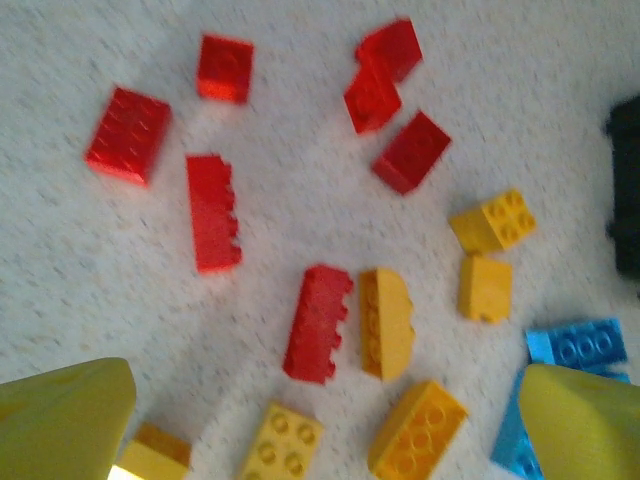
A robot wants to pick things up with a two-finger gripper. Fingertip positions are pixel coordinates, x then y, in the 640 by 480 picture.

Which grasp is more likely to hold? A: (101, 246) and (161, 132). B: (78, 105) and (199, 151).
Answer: B

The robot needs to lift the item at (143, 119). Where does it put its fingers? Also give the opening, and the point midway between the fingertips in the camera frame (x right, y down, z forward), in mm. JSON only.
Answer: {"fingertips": [[89, 135], [172, 162]], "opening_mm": 47, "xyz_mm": [-110, -52, 225]}

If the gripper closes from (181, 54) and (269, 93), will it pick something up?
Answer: Yes

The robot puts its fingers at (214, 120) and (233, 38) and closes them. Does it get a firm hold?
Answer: Yes

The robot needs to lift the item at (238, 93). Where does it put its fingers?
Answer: [[181, 70], [266, 85]]

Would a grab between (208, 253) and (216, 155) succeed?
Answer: No

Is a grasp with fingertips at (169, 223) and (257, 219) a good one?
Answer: Yes

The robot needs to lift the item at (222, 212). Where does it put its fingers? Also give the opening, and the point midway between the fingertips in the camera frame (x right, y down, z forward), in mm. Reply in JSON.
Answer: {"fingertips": [[172, 223], [254, 217]], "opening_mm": 47, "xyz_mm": [-62, -11, 229]}

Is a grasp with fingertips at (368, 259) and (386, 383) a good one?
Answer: Yes

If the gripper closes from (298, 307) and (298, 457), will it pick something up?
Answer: No

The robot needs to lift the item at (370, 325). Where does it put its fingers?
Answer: [[346, 322], [413, 320]]

